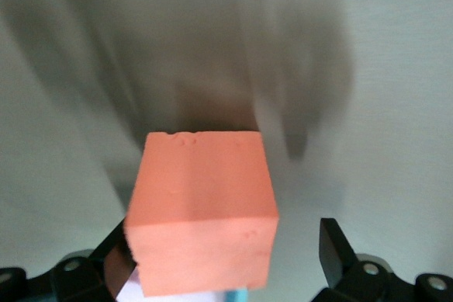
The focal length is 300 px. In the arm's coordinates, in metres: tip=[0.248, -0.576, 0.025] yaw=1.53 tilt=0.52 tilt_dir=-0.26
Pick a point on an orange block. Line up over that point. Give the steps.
Orange block: at (200, 223)
Spot straight below the gripper: (240, 186)
Gap right in the picture ≈ -0.004 m
Gap up in the picture ≈ 0.050 m (as if seen from straight overhead; perspective puts the point's pixel below the landing spot)
Picture right, in the arm's axes = (cos(yaw), sin(yaw)) = (cos(1.53), sin(1.53)) = (0.041, 0.999)
Picture up, in the arm's axes = (-sin(yaw), cos(yaw)) = (-0.999, 0.041)
Move = gap right × picture right + gap up × picture up = -0.004 × (0.041, 0.999) + 0.050 × (-0.999, 0.041) = (-0.050, -0.002) m
Goal = tip + move = (0.248, -0.576) + (-0.050, -0.002) = (0.198, -0.578) m
Length of the move = √((-0.050)² + (-0.002)²) = 0.050 m
Lined up to begin with (within 0.02 m)? 0.050 ≥ 0.02, so no
